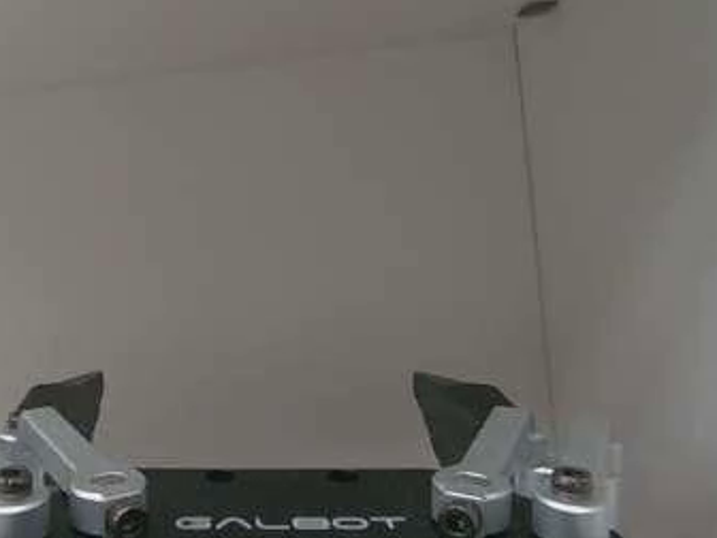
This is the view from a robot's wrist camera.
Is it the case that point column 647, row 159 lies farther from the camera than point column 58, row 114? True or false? False.
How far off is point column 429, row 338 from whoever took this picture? 387mm.
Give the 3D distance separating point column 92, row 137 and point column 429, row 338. 177mm.
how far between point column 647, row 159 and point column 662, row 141 11mm.
